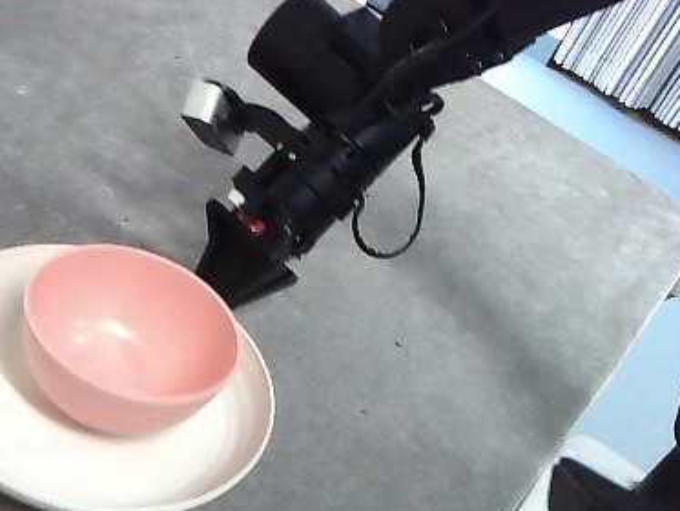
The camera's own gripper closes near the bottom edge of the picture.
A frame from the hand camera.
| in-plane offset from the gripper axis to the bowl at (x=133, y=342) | 70 millimeters to the left and 136 millimeters down. |
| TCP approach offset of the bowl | 355 millimeters. |
